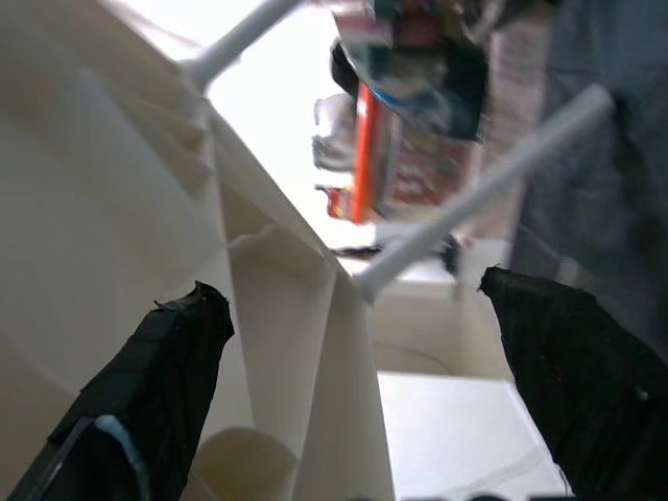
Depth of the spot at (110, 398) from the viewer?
~6.1 cm
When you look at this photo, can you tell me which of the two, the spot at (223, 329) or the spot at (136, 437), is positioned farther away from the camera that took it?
the spot at (223, 329)
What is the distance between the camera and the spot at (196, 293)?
~9.4 cm
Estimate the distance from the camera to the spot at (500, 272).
~10.6 cm
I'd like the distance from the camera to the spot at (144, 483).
~6.5 cm
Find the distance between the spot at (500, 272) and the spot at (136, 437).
~8.6 cm
